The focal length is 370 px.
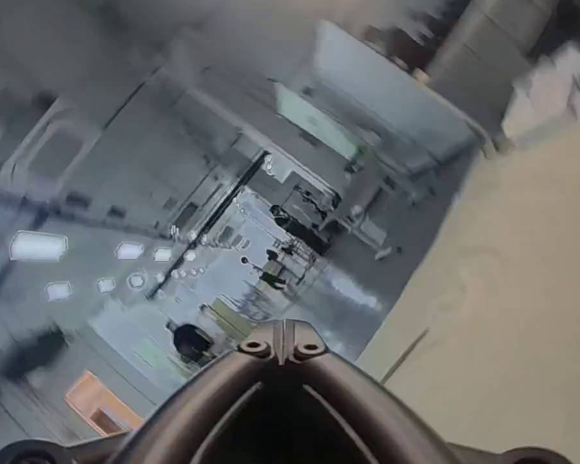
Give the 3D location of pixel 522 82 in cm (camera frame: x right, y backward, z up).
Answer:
(78.8, -99.0, 47.0)

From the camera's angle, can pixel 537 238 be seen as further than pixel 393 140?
No

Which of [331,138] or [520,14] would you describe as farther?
[331,138]

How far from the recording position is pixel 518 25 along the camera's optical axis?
2.689ft

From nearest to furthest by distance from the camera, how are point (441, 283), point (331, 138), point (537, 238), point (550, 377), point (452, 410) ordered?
point (550, 377) → point (452, 410) → point (537, 238) → point (441, 283) → point (331, 138)

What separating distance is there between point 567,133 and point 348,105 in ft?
11.841

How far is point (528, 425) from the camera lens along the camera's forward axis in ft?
1.417

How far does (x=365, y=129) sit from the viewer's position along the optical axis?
4437mm

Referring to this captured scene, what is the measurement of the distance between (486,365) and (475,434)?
15.7cm

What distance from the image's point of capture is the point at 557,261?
2.027 feet

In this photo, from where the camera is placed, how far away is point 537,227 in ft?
2.505

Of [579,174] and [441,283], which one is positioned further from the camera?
[441,283]

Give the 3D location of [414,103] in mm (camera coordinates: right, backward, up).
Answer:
(1182, -3151, 1178)

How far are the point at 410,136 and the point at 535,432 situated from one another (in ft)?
12.300

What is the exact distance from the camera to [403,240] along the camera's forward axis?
12.893 feet

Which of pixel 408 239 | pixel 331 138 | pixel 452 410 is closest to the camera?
pixel 452 410

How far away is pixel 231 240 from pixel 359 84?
4347 mm

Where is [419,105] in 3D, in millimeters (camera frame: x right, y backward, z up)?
(1217, -3111, 1146)

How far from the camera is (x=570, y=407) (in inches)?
14.95

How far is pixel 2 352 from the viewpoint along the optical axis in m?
5.233

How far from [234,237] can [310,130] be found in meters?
2.863

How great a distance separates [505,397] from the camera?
52.2cm

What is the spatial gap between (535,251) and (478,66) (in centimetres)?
72.2
